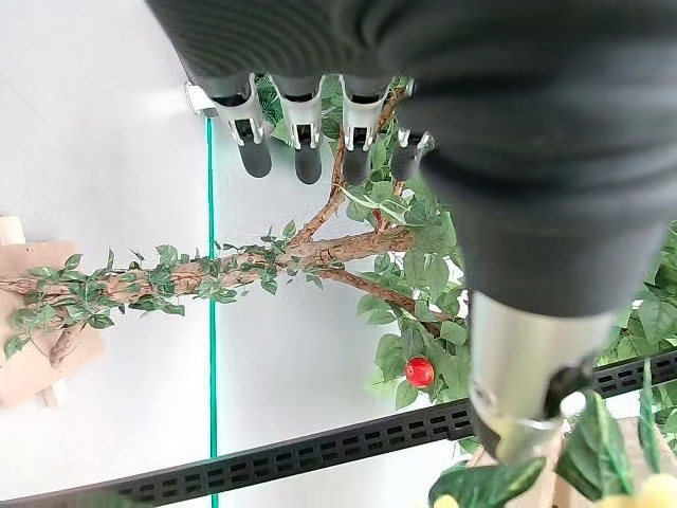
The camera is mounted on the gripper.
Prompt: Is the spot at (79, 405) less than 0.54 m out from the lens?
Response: No.

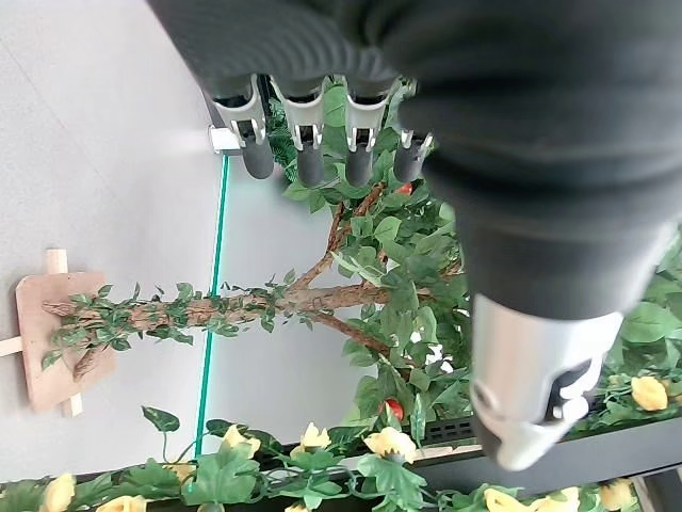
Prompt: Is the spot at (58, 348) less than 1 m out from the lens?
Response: Yes.

